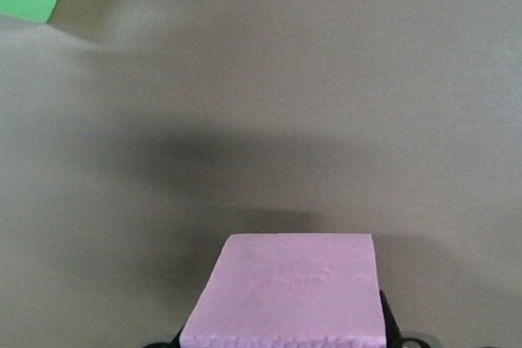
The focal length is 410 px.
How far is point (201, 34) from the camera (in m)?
0.236
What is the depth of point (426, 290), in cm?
22.2
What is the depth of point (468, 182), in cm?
21.3
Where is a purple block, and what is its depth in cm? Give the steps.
Location: (284, 333)
Endpoints: (187, 322), (383, 322)
Size in the image = 383 − 187 = 196 px
Physical size ≈ 5.6 cm
Depth = focal length × physical size ÷ size in the image = 410 × 5.6 ÷ 196 = 11.7 cm
